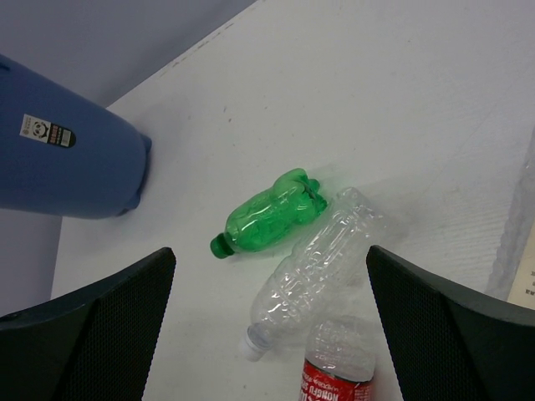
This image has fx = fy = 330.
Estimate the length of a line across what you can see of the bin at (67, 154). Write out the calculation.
Physical size ≈ 19.8 cm
Opposite edges: (60, 215), (76, 94)
Size in the image = √((76 - 60)² + (215 - 94)²) = 122 px
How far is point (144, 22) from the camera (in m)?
0.615
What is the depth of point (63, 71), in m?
0.723
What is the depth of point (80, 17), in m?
0.601
